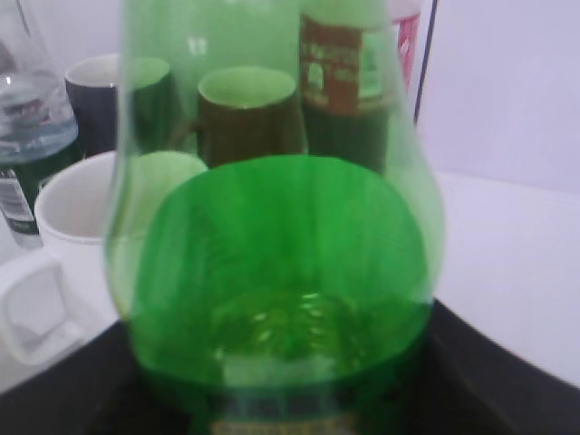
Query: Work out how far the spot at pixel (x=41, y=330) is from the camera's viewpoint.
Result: approx. 22.4 centimetres
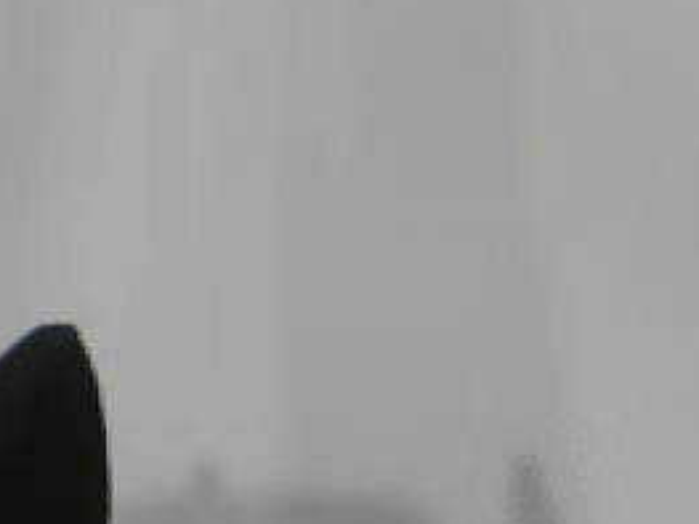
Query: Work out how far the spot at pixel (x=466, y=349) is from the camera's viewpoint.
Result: approx. 27.8 centimetres
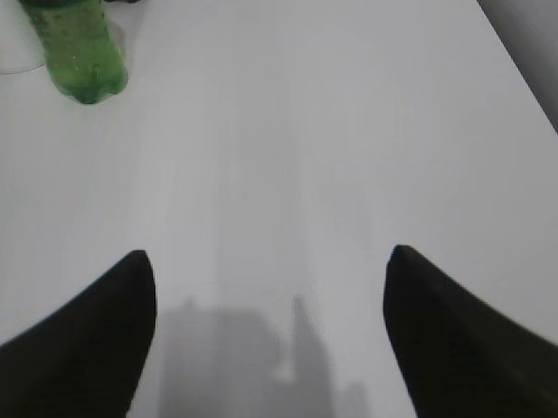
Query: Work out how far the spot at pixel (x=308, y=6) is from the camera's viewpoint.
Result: approx. 42.1 centimetres
